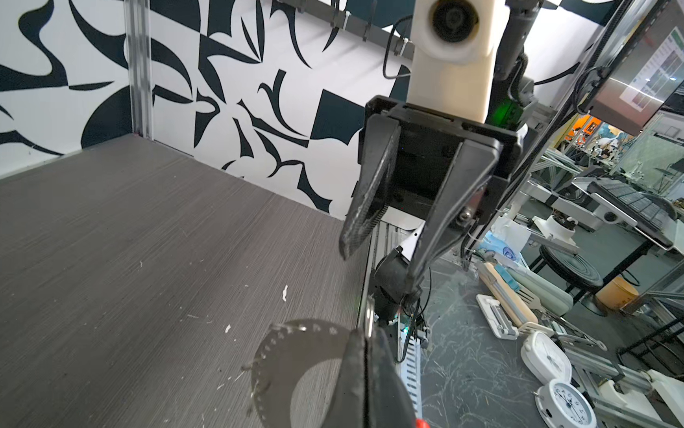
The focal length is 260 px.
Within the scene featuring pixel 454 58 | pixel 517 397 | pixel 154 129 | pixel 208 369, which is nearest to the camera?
pixel 454 58

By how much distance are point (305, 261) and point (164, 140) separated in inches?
23.45

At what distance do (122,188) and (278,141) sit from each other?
358 mm

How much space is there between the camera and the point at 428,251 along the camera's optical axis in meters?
0.12

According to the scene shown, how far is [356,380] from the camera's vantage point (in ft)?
0.25

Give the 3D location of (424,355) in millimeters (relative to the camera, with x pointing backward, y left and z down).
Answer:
(-515, -161, 254)

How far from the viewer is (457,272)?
742 millimetres

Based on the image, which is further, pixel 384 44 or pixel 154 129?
pixel 154 129

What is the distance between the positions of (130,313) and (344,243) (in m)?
0.46

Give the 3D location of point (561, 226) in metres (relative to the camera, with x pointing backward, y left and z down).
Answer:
(-1.071, -0.957, 0.049)

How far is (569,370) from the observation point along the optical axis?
54.0 centimetres

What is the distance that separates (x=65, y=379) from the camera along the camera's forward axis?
0.36 metres

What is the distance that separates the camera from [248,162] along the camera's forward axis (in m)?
0.82

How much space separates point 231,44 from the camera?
66.3 centimetres

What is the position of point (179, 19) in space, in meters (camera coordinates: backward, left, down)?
(-0.661, 0.399, -0.450)

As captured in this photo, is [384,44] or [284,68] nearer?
[384,44]

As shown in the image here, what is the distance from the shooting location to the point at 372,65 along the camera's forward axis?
2.023 feet

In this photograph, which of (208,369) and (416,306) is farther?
(416,306)

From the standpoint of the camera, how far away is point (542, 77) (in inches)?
21.75

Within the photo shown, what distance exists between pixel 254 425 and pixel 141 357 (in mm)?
174

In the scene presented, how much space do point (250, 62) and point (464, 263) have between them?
2.584 feet

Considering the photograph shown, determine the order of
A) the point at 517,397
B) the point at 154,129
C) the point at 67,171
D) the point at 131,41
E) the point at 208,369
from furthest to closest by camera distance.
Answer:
1. the point at 154,129
2. the point at 131,41
3. the point at 67,171
4. the point at 517,397
5. the point at 208,369

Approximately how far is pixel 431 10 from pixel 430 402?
527mm
